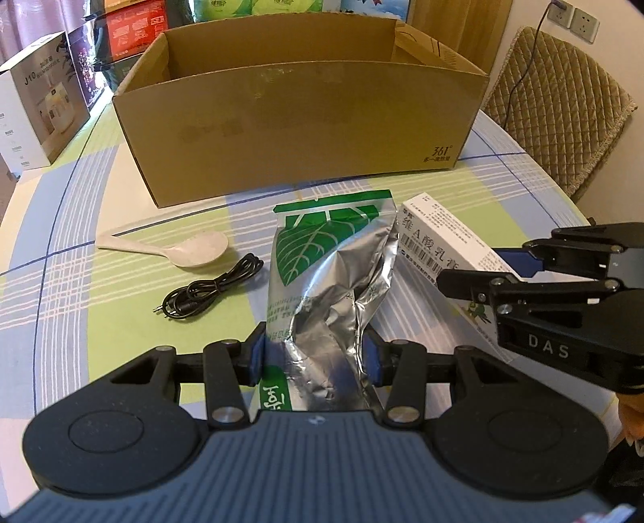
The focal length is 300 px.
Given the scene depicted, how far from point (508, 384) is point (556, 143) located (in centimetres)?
86.4

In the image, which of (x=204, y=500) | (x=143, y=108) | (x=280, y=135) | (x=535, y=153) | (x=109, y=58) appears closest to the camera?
(x=204, y=500)

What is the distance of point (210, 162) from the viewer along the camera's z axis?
23.5 cm

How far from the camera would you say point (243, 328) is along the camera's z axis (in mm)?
208

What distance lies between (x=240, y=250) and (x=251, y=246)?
0.033 feet

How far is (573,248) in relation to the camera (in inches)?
4.69

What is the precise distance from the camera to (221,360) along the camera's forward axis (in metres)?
0.084

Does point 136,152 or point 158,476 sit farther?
point 136,152

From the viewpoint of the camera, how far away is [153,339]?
19.6cm

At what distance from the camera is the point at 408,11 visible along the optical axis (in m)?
0.386

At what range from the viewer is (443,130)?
10.53 inches

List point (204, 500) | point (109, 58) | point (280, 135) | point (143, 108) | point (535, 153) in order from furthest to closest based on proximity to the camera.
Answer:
point (535, 153)
point (109, 58)
point (280, 135)
point (143, 108)
point (204, 500)

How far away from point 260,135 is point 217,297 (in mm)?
133

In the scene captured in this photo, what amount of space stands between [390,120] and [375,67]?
0.060 metres

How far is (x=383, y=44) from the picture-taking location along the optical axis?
0.356 metres

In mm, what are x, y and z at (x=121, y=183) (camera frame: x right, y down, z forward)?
(-222, -82, 281)

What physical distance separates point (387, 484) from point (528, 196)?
0.389 meters

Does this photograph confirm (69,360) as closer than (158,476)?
No

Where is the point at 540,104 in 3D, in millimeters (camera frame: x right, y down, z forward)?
(623, -425, 586)

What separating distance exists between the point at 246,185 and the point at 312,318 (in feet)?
0.601

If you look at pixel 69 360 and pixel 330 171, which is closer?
pixel 69 360

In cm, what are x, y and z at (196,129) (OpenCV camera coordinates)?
(-9.4, -9.8, 20.4)

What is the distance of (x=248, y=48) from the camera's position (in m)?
0.324
